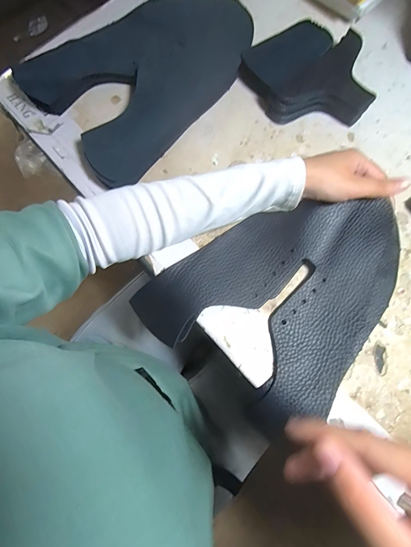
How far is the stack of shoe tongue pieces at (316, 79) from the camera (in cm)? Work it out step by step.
Edge pixels: (242, 56), (375, 96)
True size ≈ 17.8 cm
Size in the image = √((375 - 242)² + (96 - 56)²) = 139 px
Focal length ≈ 300 px
Distance = focal length · true size / size in the image = 300 · 17.8 / 139 = 38.4 cm
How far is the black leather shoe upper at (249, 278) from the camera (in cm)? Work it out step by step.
Edge pixels: (398, 241), (247, 411)
True size ≈ 24.4 cm
Size in the image = √((398 - 247)² + (411 - 241)²) = 227 px
Distance = focal length · true size / size in the image = 300 · 24.4 / 227 = 32.2 cm
